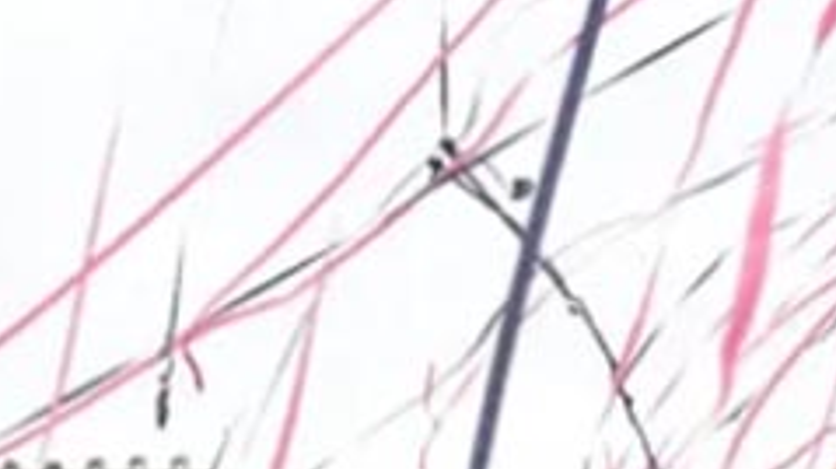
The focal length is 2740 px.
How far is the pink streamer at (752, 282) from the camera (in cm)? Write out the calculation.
Edges: (784, 120), (723, 409)
Physical size ≈ 25.3 cm
Apparent size = sqrt((784 - 723)^2 + (409 - 120)^2) = 295 px
Depth = focal length * physical size / apparent size = 2740 * 25.3 / 295 = 235.0 cm
